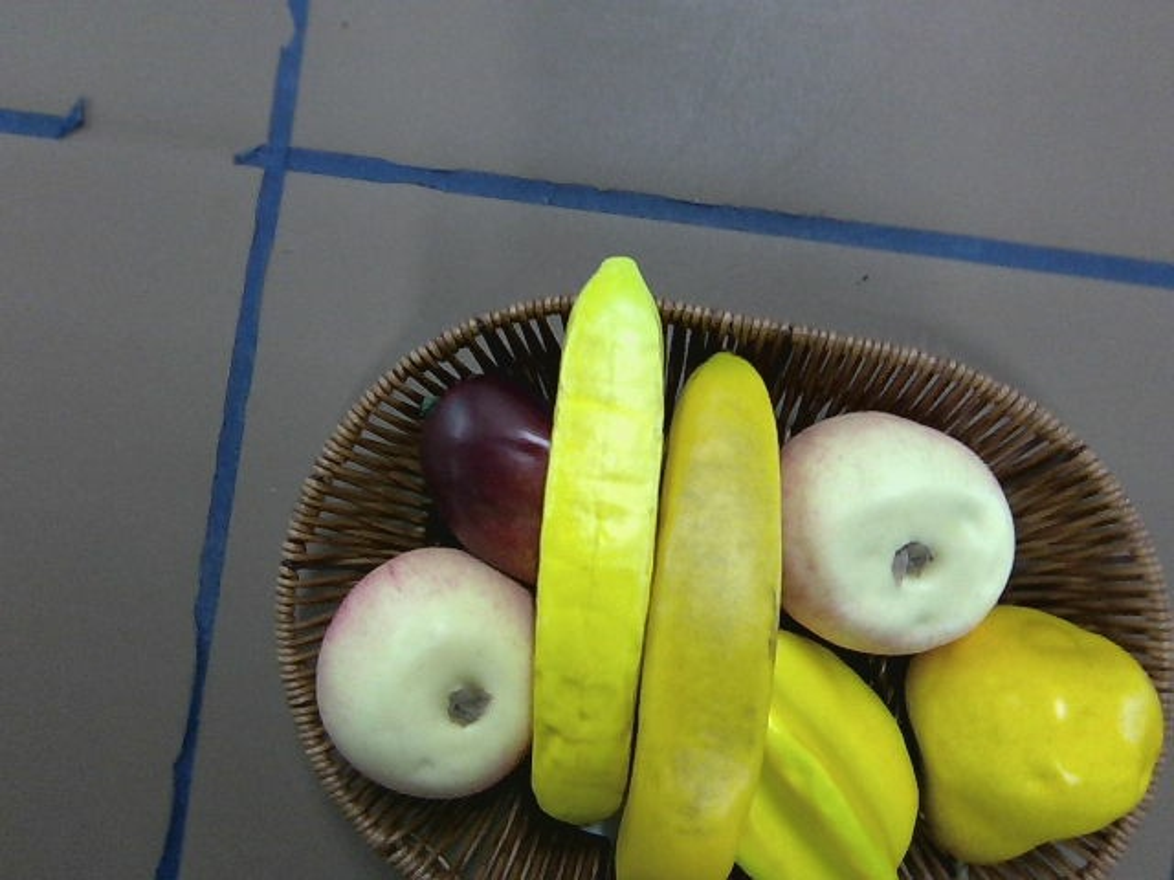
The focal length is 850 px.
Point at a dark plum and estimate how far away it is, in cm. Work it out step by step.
Position in the image: (492, 468)
Edges: (474, 554), (491, 373)
Size in pixels = √((491 - 474)² + (554 - 373)²) = 182 px
Physical size ≈ 6.2 cm
Depth = focal length · physical size / size in pixels = 850 · 6.2 / 182 = 29.0 cm
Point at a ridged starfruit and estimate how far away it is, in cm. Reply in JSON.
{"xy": [835, 772], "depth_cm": 26.5}
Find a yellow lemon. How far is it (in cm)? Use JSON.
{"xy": [1028, 736], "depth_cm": 25.3}
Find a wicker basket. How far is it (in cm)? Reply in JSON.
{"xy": [369, 497], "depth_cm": 32.1}
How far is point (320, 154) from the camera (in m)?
0.35
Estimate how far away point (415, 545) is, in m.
0.34
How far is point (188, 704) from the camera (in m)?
0.35
